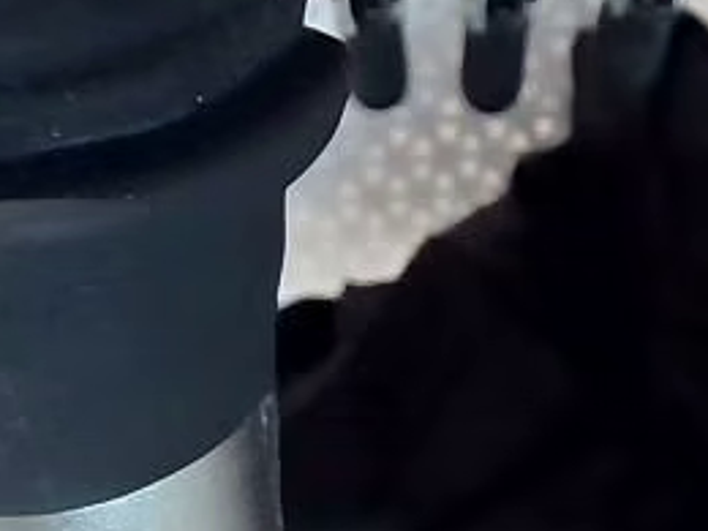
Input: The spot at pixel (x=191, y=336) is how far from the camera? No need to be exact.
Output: The spot at pixel (x=191, y=336) lies at roughly 7 cm from the camera.
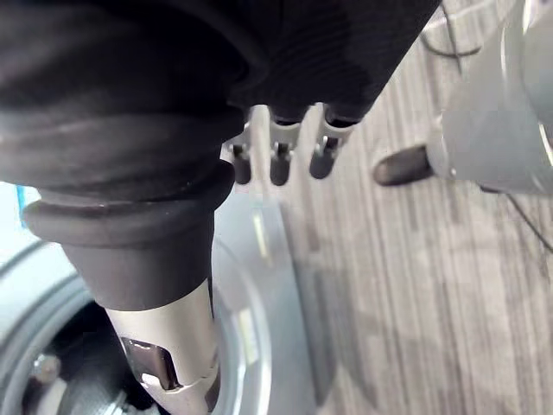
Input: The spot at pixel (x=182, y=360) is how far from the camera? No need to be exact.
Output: The spot at pixel (x=182, y=360) lies at roughly 7 cm from the camera.
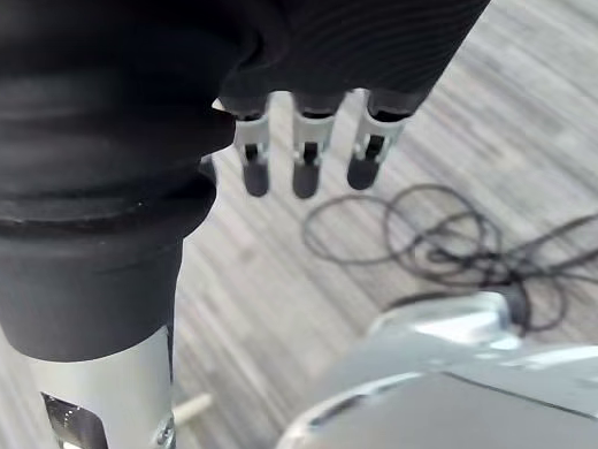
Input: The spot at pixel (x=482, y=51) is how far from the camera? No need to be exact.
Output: The spot at pixel (x=482, y=51) lies at roughly 61 cm from the camera.
